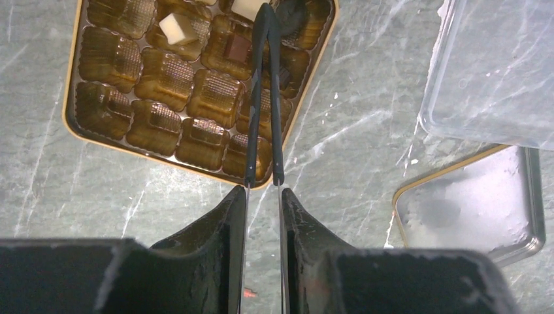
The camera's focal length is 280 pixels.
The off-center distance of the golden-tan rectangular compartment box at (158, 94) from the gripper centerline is 9.3 cm to the left.
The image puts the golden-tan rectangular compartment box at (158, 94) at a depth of 23.4 cm.
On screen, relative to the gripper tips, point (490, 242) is lower.
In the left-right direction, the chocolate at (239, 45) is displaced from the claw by 2.5 cm to the left.
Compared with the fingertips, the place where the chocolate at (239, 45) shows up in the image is higher.
